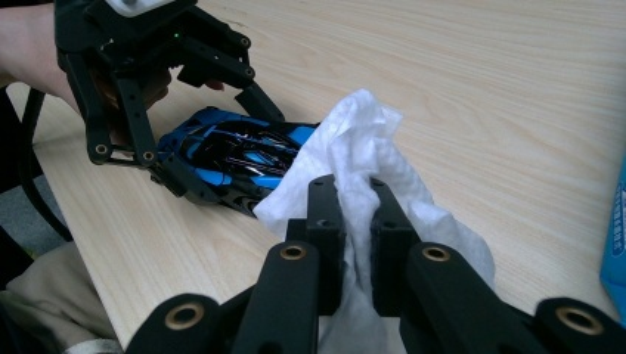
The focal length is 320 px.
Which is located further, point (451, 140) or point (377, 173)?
point (451, 140)

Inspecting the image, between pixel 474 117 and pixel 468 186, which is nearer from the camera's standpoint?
pixel 468 186

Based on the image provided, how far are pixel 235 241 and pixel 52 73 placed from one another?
14.1 cm

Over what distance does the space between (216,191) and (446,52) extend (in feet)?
0.751

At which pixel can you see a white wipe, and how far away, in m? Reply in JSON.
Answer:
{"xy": [362, 140], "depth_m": 0.104}

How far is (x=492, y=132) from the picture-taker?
8.29 inches

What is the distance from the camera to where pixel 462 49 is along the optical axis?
28.0 centimetres

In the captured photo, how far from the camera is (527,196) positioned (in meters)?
0.175

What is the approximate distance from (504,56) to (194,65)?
0.791 feet

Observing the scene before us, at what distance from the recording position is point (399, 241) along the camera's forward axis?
7.3 centimetres

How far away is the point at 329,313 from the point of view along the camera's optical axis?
7.7cm

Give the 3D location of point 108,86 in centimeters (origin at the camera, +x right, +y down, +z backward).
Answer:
(-11.4, -5.1, -17.8)

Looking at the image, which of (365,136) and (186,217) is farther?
(186,217)

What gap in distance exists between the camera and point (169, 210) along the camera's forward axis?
22.0 centimetres

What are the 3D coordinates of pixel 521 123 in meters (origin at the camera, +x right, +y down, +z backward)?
(0.138, -0.035, -0.211)

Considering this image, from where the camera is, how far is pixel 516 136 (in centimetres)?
20.4

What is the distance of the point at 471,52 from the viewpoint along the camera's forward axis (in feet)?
0.898

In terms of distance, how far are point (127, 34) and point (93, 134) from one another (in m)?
0.057
